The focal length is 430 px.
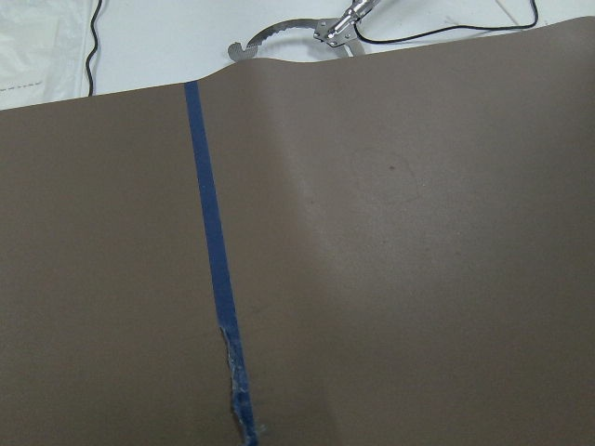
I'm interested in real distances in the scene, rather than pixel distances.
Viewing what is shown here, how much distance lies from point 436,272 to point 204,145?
6.80 inches

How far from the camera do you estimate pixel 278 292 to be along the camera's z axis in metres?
0.240

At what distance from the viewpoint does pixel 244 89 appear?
32.3cm

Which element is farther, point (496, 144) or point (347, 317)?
point (496, 144)

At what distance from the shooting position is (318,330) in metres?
0.229

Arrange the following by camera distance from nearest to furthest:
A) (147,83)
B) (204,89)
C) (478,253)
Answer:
1. (478,253)
2. (204,89)
3. (147,83)

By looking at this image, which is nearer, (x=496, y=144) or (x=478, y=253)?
(x=478, y=253)

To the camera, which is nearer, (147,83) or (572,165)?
(572,165)

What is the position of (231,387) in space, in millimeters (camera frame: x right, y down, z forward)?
(-33, 80, 214)

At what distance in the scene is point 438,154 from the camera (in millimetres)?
294

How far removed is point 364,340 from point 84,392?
14.3cm

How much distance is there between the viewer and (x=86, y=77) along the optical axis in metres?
0.498

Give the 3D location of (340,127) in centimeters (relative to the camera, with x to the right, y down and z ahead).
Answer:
(3.0, -6.9, 30.7)

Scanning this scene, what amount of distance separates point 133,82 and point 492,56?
1.235 ft

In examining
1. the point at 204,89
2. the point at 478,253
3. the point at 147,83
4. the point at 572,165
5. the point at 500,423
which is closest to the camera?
the point at 500,423

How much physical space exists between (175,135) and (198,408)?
18.3 cm

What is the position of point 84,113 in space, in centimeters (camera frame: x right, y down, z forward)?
(-15.6, -8.2, 31.5)

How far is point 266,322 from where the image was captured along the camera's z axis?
0.231m

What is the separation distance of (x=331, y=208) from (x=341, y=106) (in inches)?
3.62

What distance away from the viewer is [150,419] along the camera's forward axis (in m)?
0.206

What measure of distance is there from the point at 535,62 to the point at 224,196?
27.2 cm

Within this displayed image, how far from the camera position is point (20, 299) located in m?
0.239

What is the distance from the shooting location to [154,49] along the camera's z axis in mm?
527
